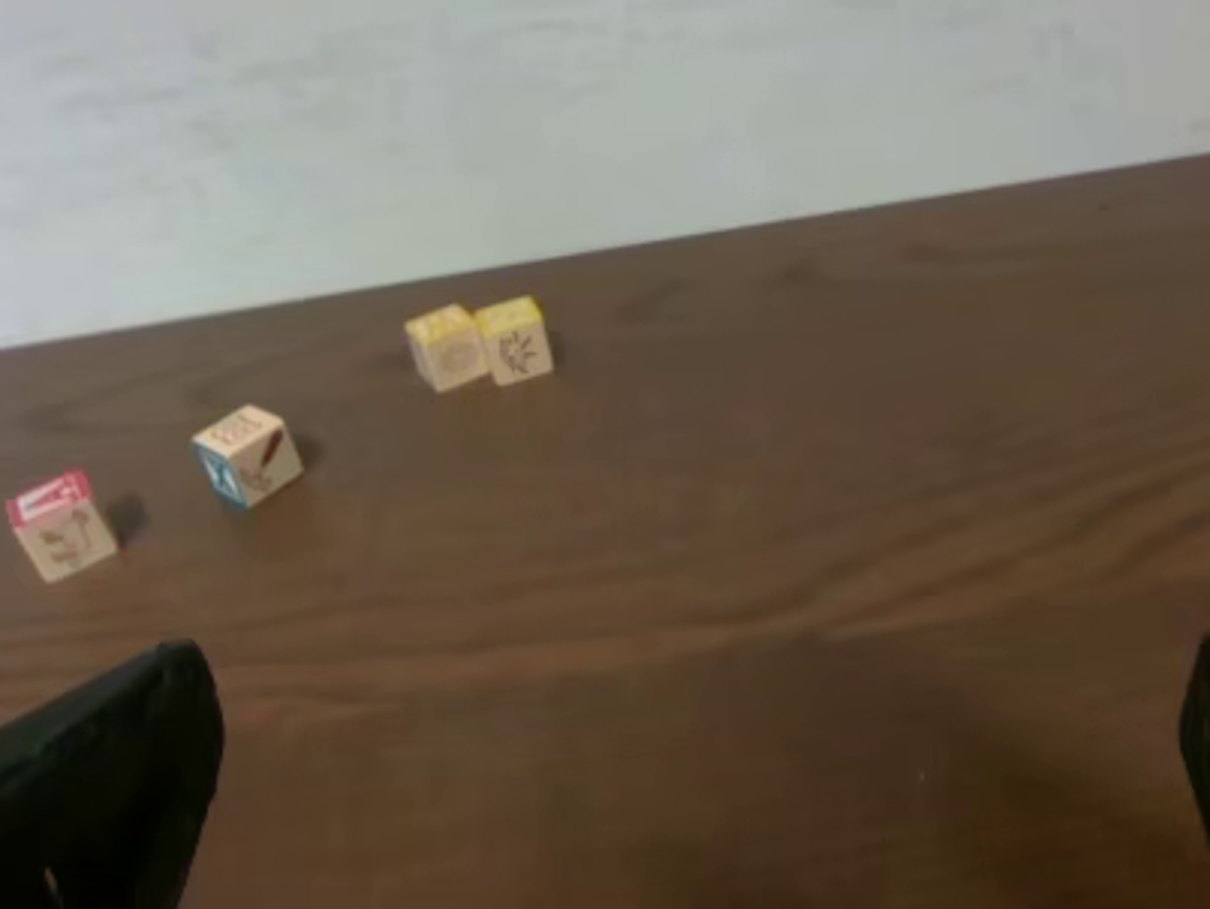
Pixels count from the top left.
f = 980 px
How much jaw opening does the blue-faced cube at [245, 456] require? 3.9 centimeters
how far apart the red-faced cube at [61, 525] and the blue-faced cube at [245, 456] 7.5 centimeters
